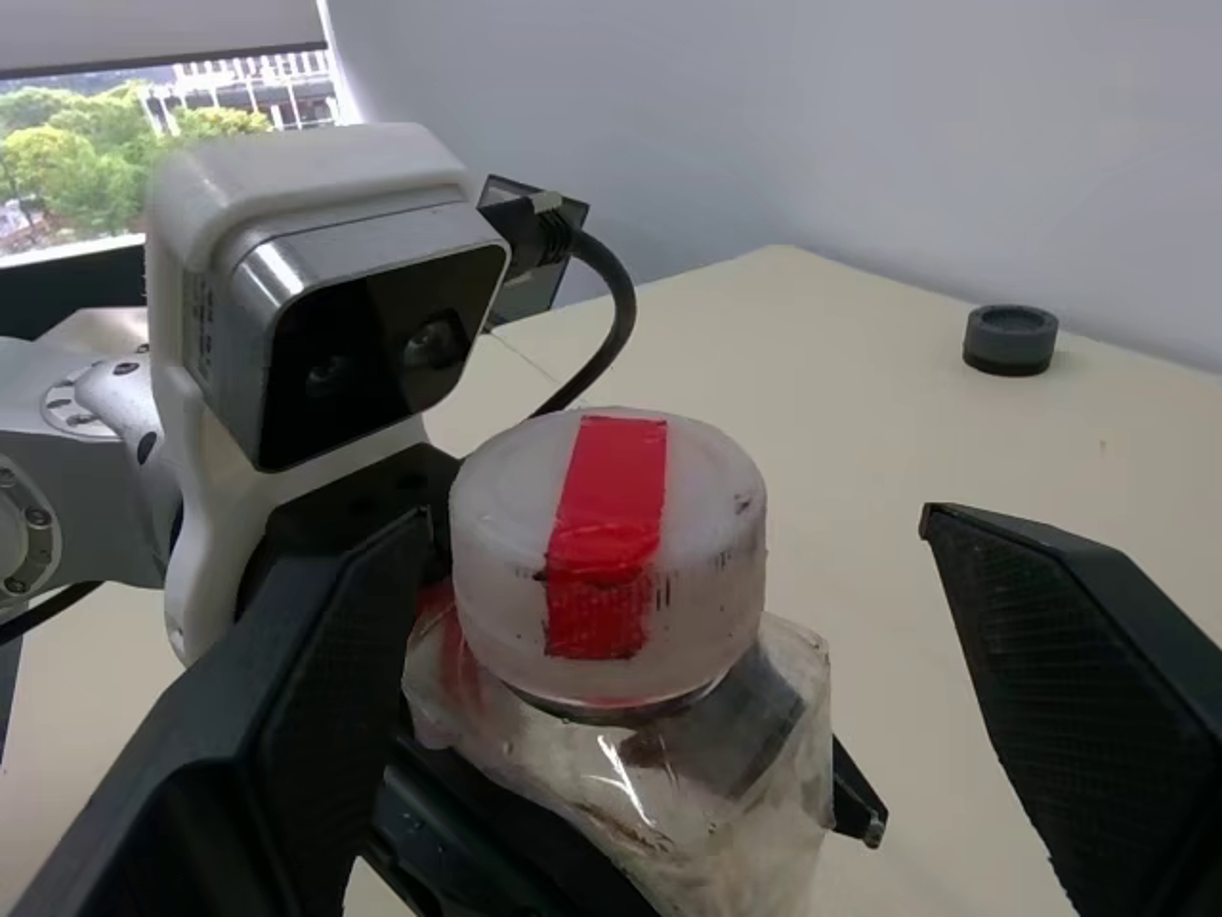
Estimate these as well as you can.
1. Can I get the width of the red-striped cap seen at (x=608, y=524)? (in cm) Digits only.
3.8
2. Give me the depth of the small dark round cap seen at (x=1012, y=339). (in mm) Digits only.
553
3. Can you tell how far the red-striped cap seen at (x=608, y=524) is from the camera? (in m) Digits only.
0.086
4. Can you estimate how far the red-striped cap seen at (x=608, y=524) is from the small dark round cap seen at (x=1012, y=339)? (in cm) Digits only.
56.4
